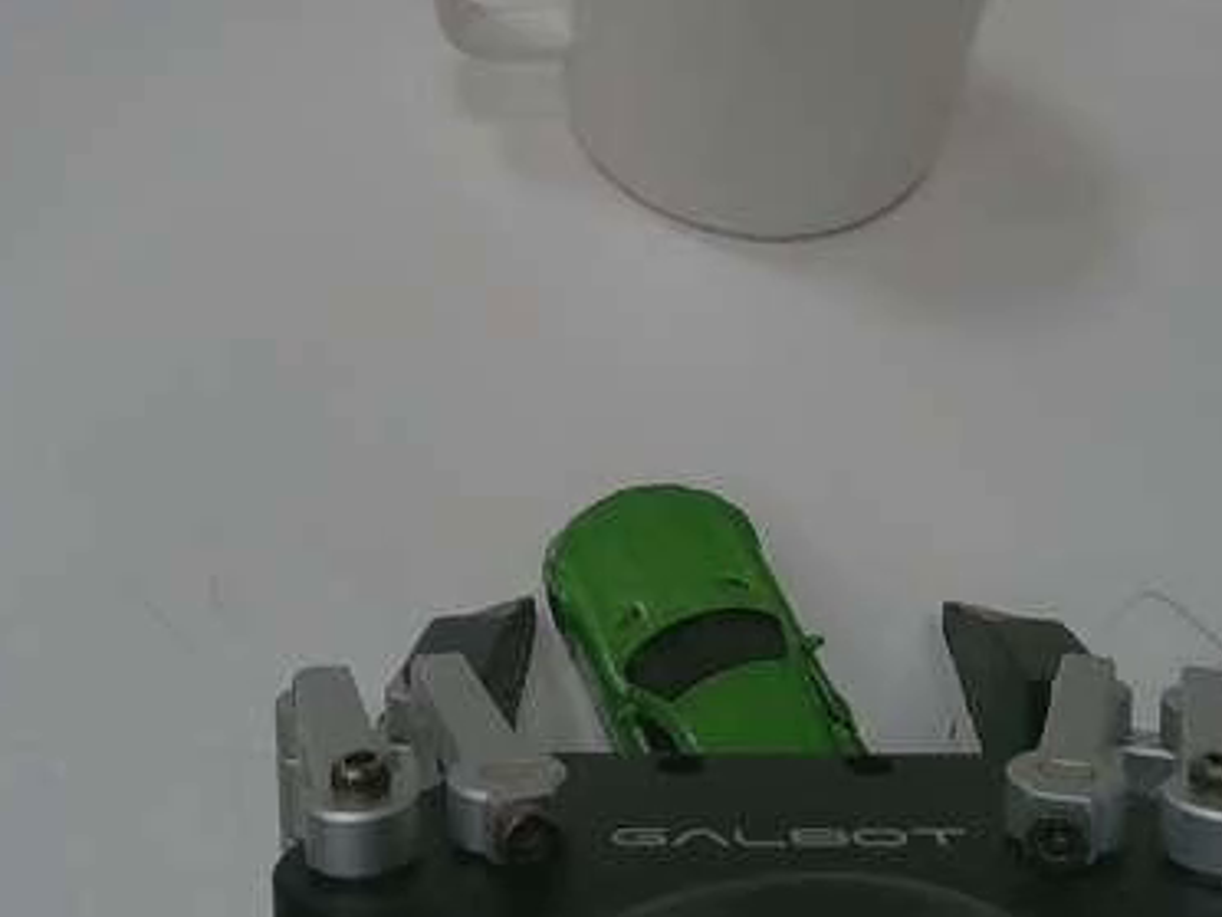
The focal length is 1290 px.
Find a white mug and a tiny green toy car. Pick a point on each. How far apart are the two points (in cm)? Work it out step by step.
White mug: pixel (767, 41), depth ≈ 24.9 cm
Tiny green toy car: pixel (671, 609), depth ≈ 21.4 cm
Offset across the image ≈ 10.5 cm
Depth offset = 24.9 - 21.4 = 3.5 cm
Straight-line distance = √(offset across the image² + depth offset²) = √(10.5² + 3.5²) = 11.1 cm
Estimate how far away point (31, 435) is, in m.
0.24
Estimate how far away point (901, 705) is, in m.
0.23
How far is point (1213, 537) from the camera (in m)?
0.26
